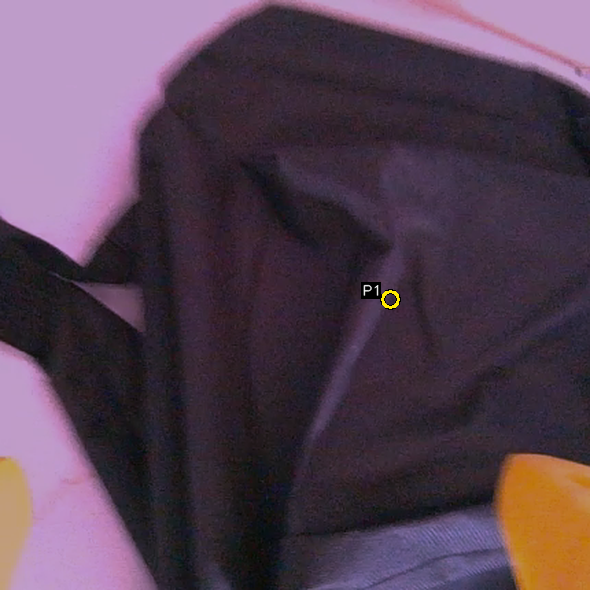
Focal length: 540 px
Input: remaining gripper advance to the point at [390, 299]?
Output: 12.7 cm
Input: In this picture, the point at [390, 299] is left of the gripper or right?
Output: right
